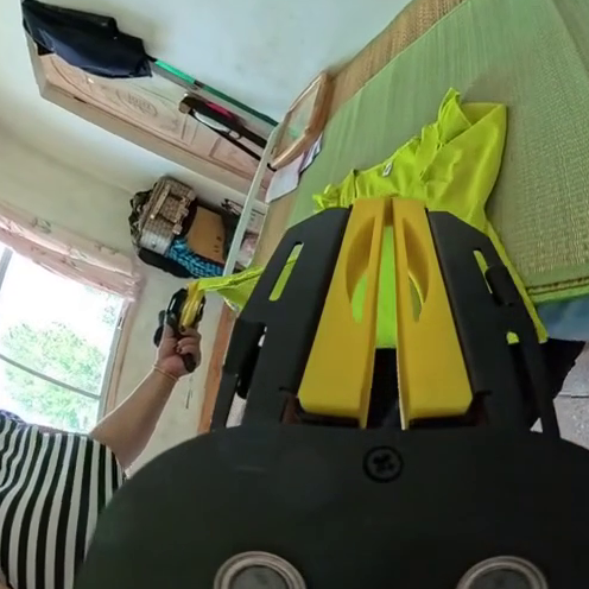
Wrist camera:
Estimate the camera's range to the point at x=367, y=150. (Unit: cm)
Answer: Depth: 89 cm.
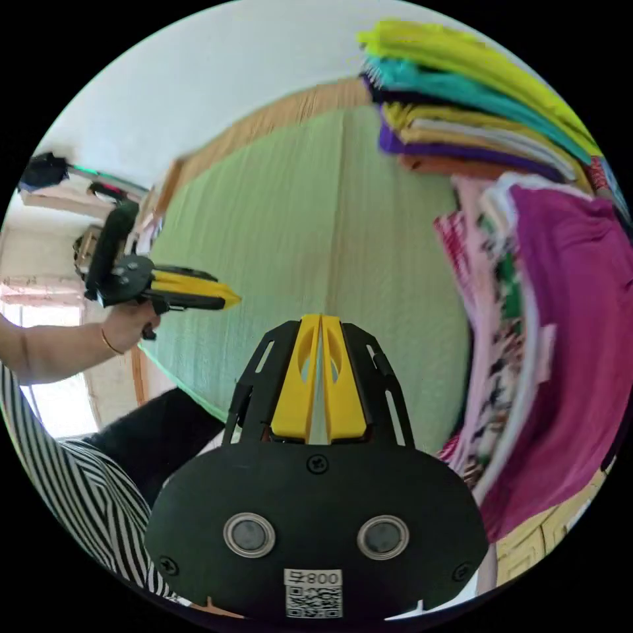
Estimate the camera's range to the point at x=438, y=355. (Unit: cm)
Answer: Depth: 24 cm.
